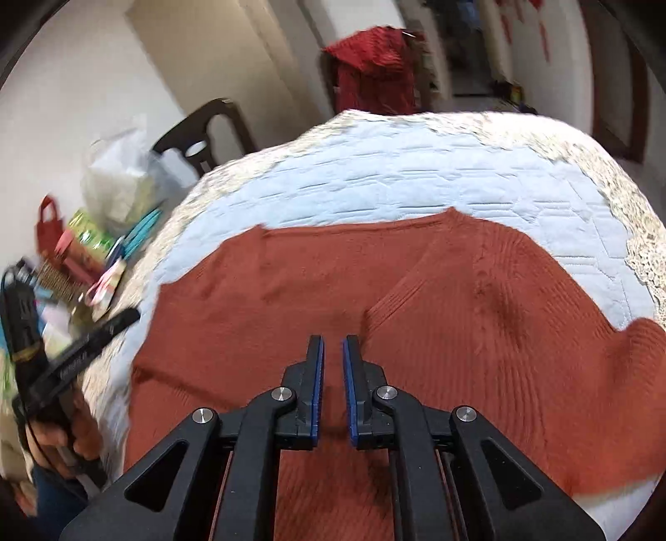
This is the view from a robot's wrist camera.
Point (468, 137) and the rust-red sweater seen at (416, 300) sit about 23.4 cm from each other.
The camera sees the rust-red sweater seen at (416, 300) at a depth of 14.2 cm.
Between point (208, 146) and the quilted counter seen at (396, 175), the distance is 67.8 cm.
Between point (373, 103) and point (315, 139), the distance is 53.1 cm.
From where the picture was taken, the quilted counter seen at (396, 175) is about 23.4 cm away.
